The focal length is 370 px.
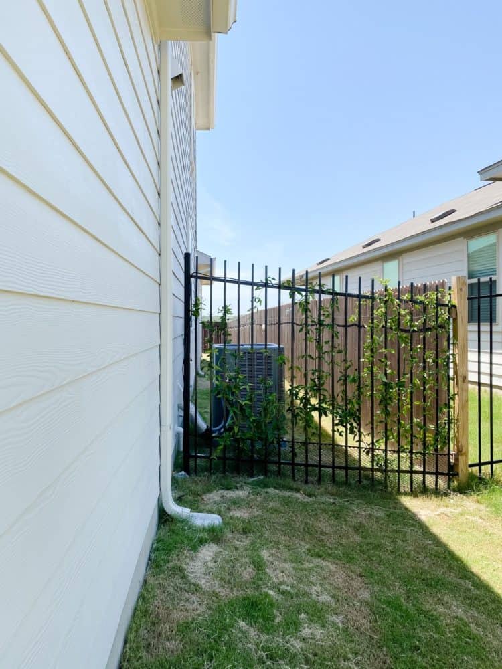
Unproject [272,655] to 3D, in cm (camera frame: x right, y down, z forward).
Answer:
(9, 130, 151)

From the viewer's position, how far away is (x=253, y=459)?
3398 millimetres

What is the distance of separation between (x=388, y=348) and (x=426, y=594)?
7.40 feet

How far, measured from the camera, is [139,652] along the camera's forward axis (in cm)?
149

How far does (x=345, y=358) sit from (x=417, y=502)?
4.30 ft

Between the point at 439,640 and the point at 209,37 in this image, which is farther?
the point at 209,37

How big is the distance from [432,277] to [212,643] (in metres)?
7.86

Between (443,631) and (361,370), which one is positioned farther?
(361,370)

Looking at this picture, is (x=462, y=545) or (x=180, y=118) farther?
(x=180, y=118)

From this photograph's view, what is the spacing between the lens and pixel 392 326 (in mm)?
3434

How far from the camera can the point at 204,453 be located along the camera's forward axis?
3.95 metres

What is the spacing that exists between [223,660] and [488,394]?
6.32m

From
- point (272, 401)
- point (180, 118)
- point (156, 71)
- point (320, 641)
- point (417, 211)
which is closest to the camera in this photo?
point (320, 641)

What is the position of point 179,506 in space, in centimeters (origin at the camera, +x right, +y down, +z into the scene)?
(-52, 123, 268)

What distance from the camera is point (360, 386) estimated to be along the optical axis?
344cm

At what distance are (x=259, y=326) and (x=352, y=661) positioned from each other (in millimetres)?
7959

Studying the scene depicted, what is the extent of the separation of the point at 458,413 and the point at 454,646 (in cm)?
198

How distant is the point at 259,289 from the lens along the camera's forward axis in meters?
3.45

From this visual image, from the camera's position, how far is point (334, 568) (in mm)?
2115

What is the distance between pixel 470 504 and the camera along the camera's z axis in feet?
9.78

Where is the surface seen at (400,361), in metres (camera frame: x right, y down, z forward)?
(1.51, 0.27, 3.77)

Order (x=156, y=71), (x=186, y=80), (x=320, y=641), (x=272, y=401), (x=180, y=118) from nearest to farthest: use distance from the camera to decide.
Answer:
(x=320, y=641), (x=156, y=71), (x=272, y=401), (x=180, y=118), (x=186, y=80)

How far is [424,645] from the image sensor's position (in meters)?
1.60
